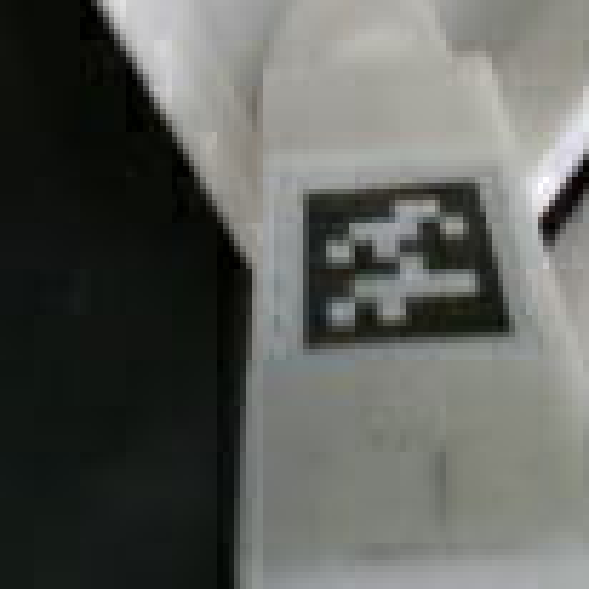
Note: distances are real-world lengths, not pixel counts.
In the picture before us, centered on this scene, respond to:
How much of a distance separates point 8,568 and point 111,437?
2.3cm

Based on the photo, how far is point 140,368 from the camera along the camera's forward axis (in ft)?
0.533

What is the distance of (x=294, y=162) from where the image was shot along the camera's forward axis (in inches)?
3.90

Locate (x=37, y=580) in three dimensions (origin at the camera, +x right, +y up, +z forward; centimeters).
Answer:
(-4.6, -2.9, 16.9)

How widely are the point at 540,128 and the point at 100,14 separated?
7.2cm

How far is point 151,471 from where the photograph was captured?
0.167 metres

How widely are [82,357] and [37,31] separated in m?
0.033

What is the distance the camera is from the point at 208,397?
16.5 centimetres

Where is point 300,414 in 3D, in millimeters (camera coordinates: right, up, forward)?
(0, -6, 76)

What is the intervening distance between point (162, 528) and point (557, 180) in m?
0.080

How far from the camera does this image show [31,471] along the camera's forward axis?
0.539ft

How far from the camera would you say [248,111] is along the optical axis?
5.94 inches

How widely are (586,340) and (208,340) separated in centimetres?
6.6

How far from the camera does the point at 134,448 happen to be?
166 mm

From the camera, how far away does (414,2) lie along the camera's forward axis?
146 millimetres

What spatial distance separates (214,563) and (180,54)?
0.214 ft

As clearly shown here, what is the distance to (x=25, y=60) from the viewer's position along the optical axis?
0.148 meters

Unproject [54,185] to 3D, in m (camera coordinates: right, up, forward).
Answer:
(-0.040, 0.010, 0.153)
